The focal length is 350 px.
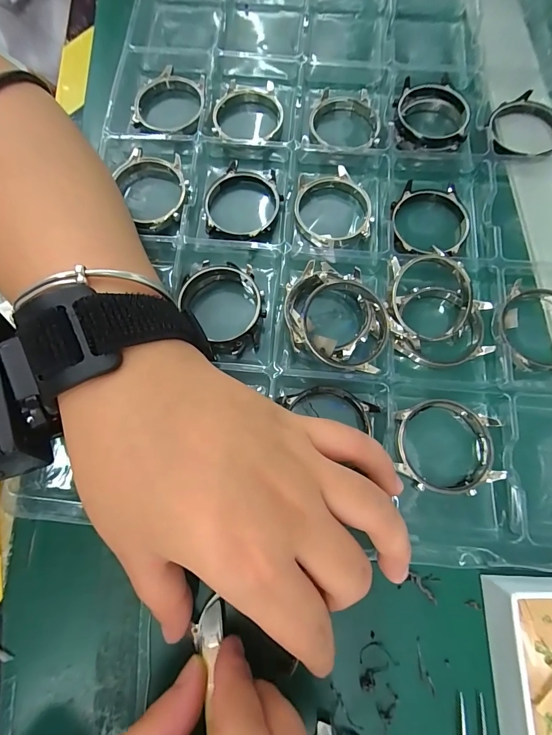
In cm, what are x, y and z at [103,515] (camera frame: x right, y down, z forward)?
(-5.8, 4.9, 11.8)

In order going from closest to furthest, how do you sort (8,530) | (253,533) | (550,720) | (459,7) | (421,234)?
(253,533)
(550,720)
(8,530)
(421,234)
(459,7)

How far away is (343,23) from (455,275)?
0.224 meters

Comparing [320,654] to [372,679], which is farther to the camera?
[372,679]

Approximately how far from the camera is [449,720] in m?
0.154

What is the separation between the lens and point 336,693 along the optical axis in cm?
15.7

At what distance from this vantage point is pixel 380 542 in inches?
5.49

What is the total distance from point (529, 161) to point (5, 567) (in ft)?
1.220

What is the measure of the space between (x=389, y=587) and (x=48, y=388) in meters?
0.171

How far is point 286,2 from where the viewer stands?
0.857 ft

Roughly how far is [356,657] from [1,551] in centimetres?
17.5

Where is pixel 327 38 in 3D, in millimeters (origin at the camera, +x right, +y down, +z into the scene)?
(40, -259, 278)

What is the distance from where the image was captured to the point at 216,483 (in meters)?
0.114

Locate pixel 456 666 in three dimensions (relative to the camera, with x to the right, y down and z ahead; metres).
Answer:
(0.081, 0.134, 0.158)

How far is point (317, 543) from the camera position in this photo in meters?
0.121

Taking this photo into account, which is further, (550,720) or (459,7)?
(459,7)

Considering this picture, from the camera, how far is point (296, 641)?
12.2 centimetres

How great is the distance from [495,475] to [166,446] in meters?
0.155

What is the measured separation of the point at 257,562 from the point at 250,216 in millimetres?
194

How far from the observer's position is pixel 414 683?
0.158 m

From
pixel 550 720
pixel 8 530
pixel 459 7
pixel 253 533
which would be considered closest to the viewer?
pixel 253 533

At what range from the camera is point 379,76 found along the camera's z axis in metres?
0.241

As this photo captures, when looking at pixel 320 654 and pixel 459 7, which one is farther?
pixel 459 7
